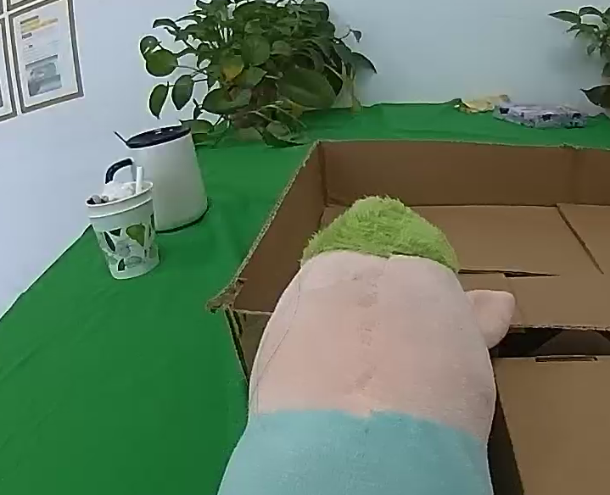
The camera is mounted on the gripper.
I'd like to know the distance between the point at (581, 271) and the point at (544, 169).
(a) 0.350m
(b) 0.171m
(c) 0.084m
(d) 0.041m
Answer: b
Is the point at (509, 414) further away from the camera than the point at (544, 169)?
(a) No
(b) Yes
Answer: a
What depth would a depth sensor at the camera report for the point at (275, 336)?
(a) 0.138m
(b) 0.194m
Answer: b
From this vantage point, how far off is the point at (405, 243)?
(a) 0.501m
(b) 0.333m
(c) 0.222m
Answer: c
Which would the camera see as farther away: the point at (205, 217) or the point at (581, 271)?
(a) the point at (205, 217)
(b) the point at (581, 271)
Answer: a
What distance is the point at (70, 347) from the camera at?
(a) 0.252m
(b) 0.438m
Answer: b
